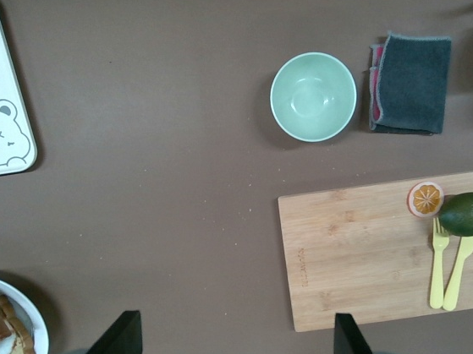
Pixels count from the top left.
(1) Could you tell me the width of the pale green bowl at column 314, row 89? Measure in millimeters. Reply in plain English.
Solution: I'd say 119 mm.
